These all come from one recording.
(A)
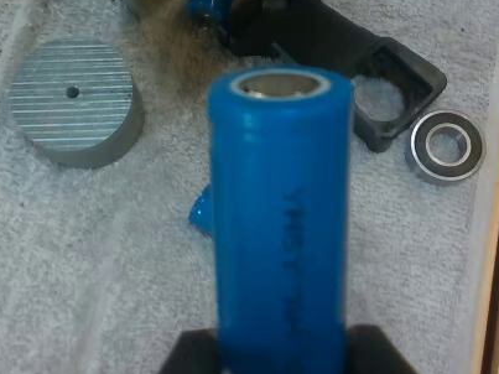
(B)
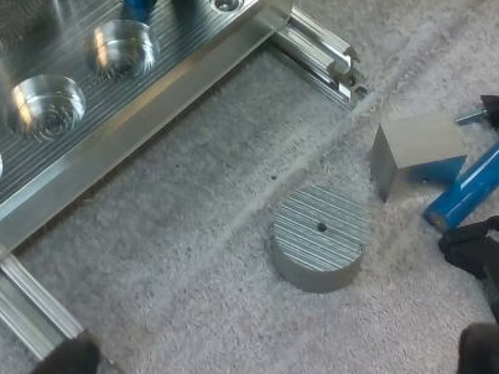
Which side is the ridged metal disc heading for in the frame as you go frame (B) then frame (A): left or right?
Left.

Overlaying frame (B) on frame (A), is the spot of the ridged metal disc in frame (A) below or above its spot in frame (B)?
Above.

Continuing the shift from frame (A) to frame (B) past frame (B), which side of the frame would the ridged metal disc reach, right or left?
Right.

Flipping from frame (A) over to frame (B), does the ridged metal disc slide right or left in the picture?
Right.

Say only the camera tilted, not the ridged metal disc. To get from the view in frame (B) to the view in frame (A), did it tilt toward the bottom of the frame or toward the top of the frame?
Toward the bottom of the frame.

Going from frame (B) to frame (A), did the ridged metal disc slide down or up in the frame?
Up.

